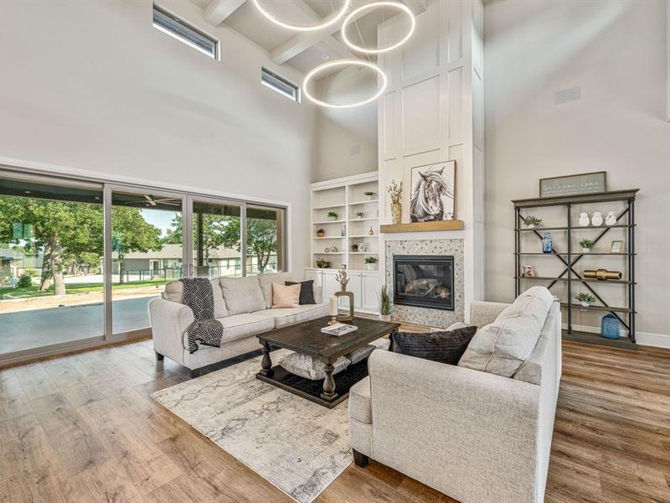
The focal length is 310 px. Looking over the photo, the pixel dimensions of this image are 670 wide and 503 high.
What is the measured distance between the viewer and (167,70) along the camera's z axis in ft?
15.8

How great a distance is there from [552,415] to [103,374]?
400 cm

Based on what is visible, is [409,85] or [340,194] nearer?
[409,85]

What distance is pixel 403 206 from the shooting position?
5.42 metres

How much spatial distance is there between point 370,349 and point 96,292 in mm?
3768

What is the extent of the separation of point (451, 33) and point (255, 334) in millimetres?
5376

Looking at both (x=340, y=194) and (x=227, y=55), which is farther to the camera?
(x=340, y=194)

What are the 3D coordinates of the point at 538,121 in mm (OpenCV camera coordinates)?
(3133, -1997, 4838)

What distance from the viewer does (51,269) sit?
3.86 metres

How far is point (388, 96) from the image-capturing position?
5610 millimetres

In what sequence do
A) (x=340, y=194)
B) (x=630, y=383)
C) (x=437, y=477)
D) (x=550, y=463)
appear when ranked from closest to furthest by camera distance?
(x=437, y=477) < (x=550, y=463) < (x=630, y=383) < (x=340, y=194)

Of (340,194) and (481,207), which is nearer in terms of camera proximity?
(481,207)

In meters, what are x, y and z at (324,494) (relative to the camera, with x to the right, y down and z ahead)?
(-0.05, 1.27, 1.64)

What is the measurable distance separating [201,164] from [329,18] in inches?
127

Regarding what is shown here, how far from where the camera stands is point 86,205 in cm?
412

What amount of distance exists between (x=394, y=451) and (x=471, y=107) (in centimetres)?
478

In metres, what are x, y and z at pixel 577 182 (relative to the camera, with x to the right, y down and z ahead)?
(3.48, -0.99, 4.50)

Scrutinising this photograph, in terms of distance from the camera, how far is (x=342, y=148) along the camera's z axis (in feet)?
23.1

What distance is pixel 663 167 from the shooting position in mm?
4024

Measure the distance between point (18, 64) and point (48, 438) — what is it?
400 cm

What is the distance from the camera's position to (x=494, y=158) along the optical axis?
17.1ft

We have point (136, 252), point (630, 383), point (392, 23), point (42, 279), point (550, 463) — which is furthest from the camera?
point (392, 23)

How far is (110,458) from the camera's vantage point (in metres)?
1.92
